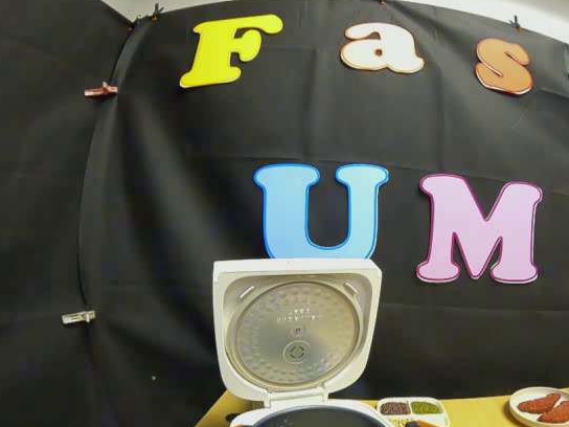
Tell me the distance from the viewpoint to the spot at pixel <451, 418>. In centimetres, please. 53.2 cm
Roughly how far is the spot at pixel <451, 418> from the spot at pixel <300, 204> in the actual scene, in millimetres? 681 mm
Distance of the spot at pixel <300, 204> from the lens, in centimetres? 82.9 cm
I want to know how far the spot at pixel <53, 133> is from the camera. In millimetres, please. 750 mm
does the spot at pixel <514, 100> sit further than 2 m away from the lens nope
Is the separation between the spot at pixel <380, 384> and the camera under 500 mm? nope
